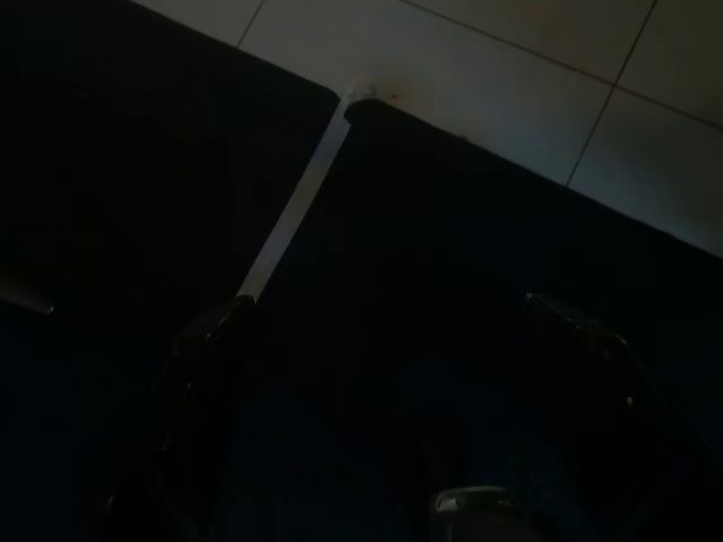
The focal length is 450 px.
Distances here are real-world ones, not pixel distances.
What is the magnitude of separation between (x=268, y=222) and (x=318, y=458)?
1.128ft

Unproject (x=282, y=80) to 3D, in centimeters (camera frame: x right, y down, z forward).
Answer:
(-12.4, -29.9, 71.0)

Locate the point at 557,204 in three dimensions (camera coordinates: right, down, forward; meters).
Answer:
(0.283, -0.097, 0.652)

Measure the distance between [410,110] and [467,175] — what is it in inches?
5.31

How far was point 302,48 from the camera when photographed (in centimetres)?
71.7

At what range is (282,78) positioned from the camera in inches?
27.98

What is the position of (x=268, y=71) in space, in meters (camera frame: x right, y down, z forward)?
(-0.146, -0.315, 0.714)

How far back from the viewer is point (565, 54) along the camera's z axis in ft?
2.26

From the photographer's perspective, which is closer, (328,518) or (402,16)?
(328,518)

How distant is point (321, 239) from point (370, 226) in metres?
0.07

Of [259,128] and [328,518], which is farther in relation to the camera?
[259,128]

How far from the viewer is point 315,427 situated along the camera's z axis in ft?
2.06

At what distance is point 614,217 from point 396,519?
0.52 meters

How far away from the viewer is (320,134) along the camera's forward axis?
0.69m

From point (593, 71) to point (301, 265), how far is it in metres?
0.53

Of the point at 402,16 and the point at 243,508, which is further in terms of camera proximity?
the point at 402,16

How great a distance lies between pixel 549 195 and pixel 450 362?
0.28 metres

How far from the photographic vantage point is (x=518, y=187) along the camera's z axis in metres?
0.66

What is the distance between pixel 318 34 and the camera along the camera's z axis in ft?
2.36

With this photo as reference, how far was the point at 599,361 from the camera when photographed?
0.255 feet

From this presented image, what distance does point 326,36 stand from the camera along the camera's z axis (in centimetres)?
71.6
